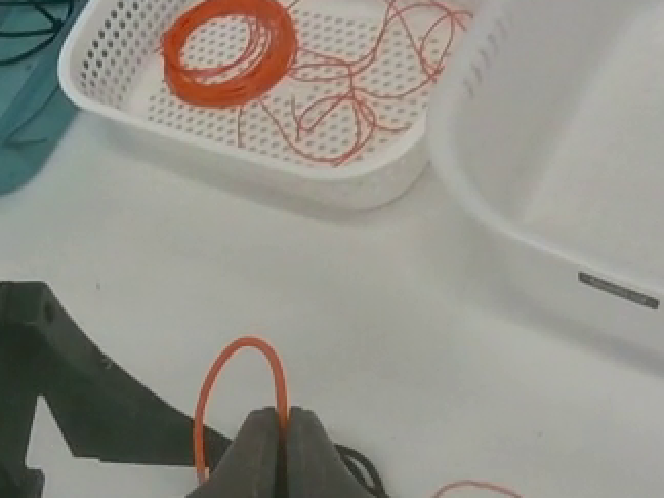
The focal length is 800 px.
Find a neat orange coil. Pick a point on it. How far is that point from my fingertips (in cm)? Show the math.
Where the fingertips would meet: pixel (277, 434), depth ≈ 14.9 cm
Neat orange coil: pixel (226, 85), depth ≈ 72.1 cm
Ahead = object depth − fingertip depth = 72.1 − 14.9 = 57.2 cm
Right of the fingertips ≈ -5.2 cm
Down from the fingertips ≈ -24.8 cm
Straight-line distance = √(ahead² + right² + down²) = √(57.2² + (-5.2)² + (-24.8)²) = 62.6 cm
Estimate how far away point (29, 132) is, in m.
0.79
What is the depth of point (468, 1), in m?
0.64
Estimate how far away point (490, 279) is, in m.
0.58
